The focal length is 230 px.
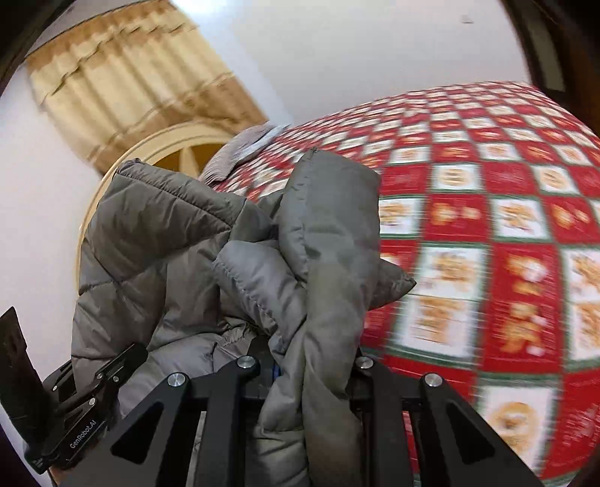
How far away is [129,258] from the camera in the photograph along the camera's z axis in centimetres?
14.0

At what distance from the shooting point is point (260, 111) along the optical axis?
167.7cm

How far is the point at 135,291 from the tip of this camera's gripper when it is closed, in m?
0.13

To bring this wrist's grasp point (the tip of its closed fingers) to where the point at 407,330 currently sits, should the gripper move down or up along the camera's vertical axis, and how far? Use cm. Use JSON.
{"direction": "down", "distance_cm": 3.5}

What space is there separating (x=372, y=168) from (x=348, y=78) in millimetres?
1848

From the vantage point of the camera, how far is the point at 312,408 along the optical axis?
0.06m

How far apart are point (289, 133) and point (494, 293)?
54.55 inches

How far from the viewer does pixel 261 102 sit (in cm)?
180.5

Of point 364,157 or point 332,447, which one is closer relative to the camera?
point 332,447

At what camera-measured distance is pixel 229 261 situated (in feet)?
0.35

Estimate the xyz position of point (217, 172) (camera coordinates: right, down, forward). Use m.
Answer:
(-0.469, -0.470, 1.150)

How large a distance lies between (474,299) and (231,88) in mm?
2043

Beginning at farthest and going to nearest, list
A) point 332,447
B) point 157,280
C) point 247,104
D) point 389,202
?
point 247,104
point 389,202
point 157,280
point 332,447

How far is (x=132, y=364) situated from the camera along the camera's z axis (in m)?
0.13

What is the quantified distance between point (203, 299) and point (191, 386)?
7.7cm

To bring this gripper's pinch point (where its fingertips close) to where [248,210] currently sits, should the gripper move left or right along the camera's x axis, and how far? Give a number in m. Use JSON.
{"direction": "left", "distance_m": 0.033}

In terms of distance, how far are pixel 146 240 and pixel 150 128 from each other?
60.42 inches

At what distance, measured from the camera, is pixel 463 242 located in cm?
22.5

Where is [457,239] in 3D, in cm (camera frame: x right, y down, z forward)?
(18.7, -2.2, 23.3)

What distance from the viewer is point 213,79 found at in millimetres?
1315

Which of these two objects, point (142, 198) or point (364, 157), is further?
point (364, 157)

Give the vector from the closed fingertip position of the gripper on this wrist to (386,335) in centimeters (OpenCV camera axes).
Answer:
(8.2, 4.0, 7.8)

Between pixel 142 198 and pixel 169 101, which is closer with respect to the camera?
pixel 142 198

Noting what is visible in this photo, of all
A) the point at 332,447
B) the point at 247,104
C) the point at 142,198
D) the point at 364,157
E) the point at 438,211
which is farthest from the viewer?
the point at 247,104

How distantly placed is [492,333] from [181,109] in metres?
1.81

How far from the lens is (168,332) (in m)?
0.15

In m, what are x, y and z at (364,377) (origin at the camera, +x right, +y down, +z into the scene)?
(0.021, 0.042, 0.070)
